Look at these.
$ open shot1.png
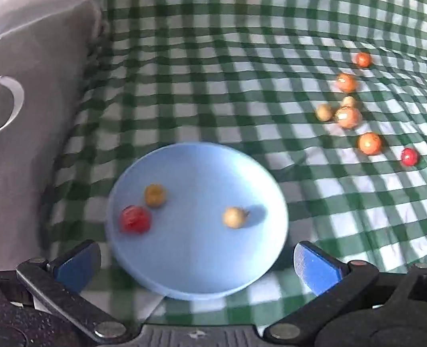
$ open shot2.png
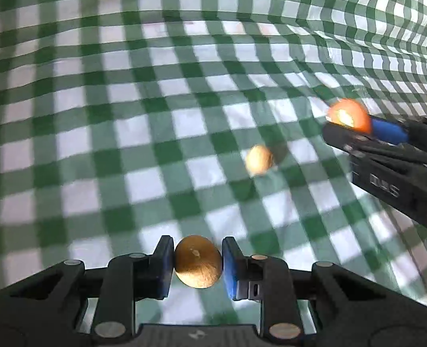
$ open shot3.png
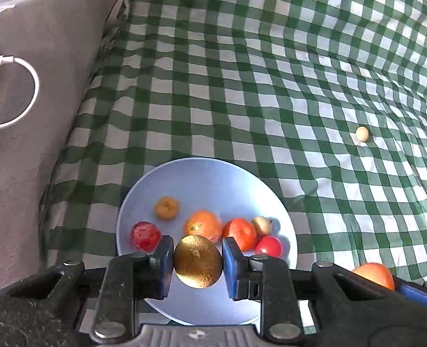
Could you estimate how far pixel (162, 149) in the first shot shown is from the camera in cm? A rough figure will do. 36 centimetres
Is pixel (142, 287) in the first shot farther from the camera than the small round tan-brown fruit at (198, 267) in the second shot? Yep
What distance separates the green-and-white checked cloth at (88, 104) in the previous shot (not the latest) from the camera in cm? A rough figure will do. 29 centimetres
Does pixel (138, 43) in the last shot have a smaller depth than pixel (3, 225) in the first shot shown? Nope
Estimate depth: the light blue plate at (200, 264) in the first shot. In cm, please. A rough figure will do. 30 centimetres
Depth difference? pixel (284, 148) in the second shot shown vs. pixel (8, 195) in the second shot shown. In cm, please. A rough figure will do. 11 centimetres
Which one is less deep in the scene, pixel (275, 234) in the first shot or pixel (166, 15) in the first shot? Pixel (275, 234) in the first shot
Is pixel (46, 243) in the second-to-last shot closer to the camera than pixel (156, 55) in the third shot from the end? Yep
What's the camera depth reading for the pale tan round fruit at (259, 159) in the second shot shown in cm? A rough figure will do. 28 centimetres
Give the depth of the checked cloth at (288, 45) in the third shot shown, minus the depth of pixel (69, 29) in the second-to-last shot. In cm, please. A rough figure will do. 27 centimetres
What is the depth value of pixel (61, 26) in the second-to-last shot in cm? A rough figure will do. 34 centimetres
